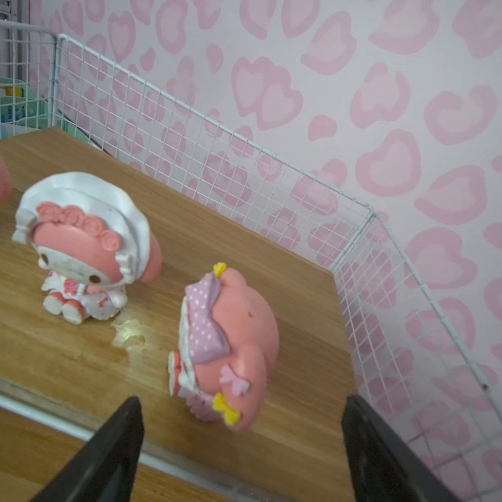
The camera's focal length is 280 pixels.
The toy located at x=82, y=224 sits 3.3 in from the gripper's fingertips.
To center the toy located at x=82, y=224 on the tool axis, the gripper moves 2.3 in left and 2.0 in up.
